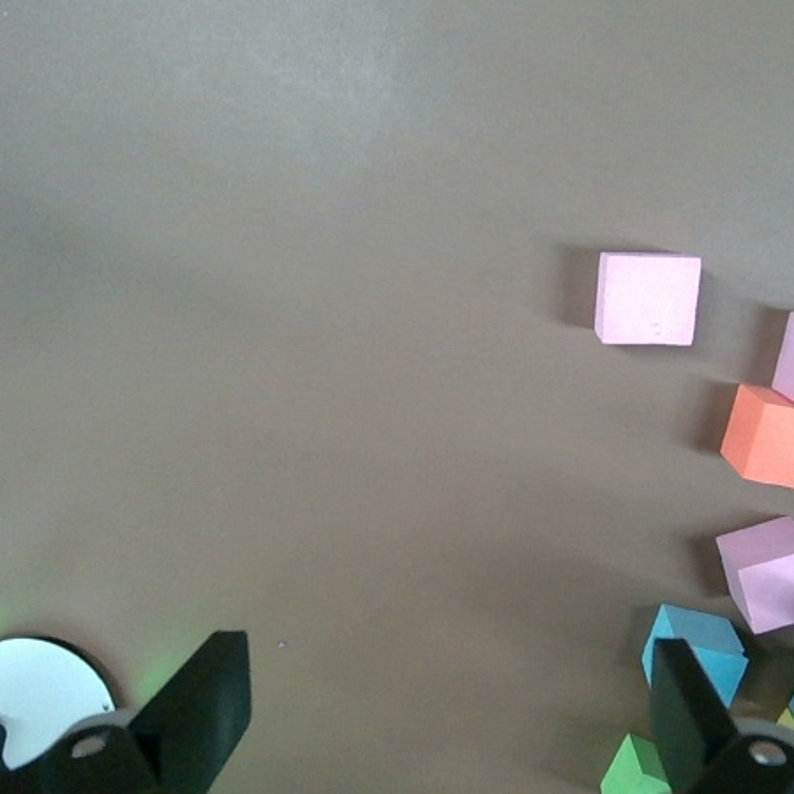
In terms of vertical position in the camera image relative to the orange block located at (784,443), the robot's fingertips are further down.
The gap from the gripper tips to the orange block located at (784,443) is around 15.7in.
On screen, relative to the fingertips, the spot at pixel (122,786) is lower.
